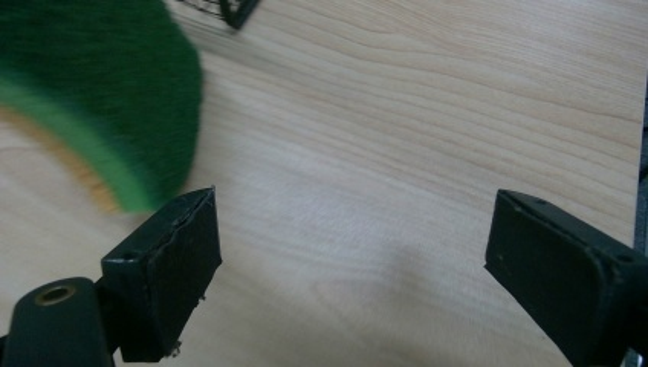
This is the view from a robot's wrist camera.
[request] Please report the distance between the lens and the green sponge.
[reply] 3.9 inches
